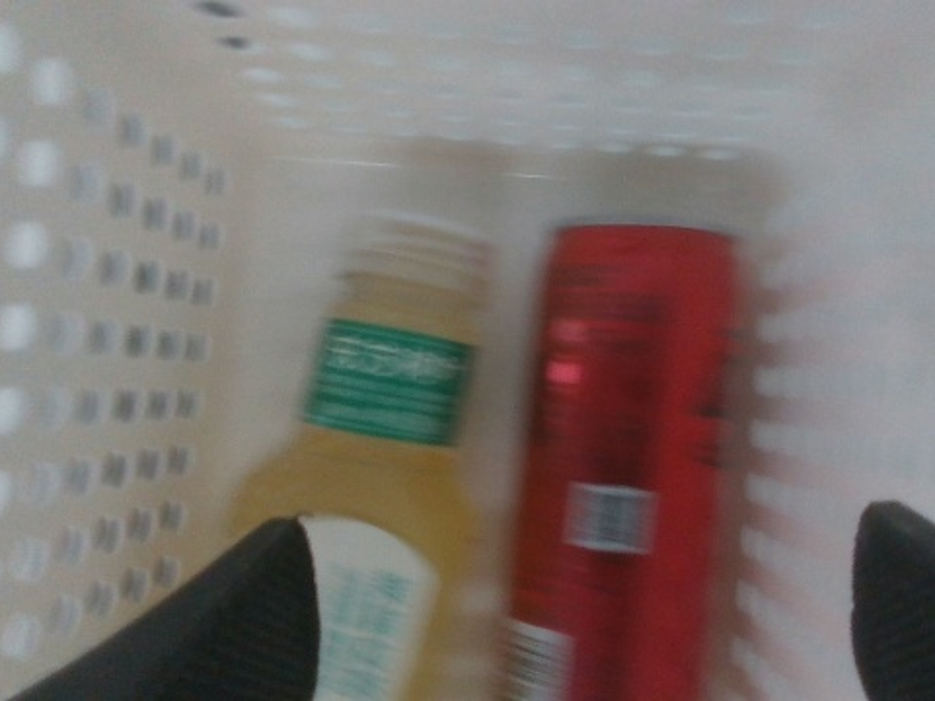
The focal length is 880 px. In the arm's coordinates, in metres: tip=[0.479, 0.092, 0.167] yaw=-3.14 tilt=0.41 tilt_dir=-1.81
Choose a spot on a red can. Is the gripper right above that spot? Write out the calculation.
Red can: at (624, 429)
Where the gripper would land: (525, 477)
Gap right in the picture ≈ 0.024 m
Gap up in the picture ≈ 0.014 m
Picture right, in the arm's axes = (cos(yaw), sin(yaw)) = (cos(-3.14), sin(-3.14)) = (-1.000, -0.002)
Picture up, in the arm's axes = (-sin(yaw), cos(yaw)) = (0.002, -1.000)
Move = gap right * picture right + gap up * picture up = 0.024 * (-1.000, -0.002) + 0.014 * (0.002, -1.000) = (-0.024, -0.014) m
Target = tip + move = (0.479, 0.092) + (-0.024, -0.014) = (0.455, 0.078) m
Distance to move = sqrt((-0.024)^2 + (-0.014)^2) = 0.028 m
Lined up (within 0.02 m)? 0.028 >= 0.02, so no
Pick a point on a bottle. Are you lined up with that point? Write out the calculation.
Bottle: at (361, 476)
Where the gripper would land: (525, 477)
Gap right in the picture ≈ -0.042 m
Gap up in the picture ≈ 0.005 m
Picture right, in the arm's axes = (cos(yaw), sin(yaw)) = (cos(-3.14), sin(-3.14)) = (-1.000, -0.002)
Picture up, in the arm's axes = (-sin(yaw), cos(yaw)) = (0.002, -1.000)
Move = gap right * picture right + gap up * picture up = -0.042 * (-1.000, -0.002) + 0.005 * (0.002, -1.000) = (0.042, -0.005) m
Target = tip + move = (0.479, 0.092) + (0.042, -0.005) = (0.521, 0.087) m
Distance to move = sqrt(0.042^2 + (-0.005)^2) = 0.042 m
Lined up (within 0.02 m)? 0.042 >= 0.02, so no
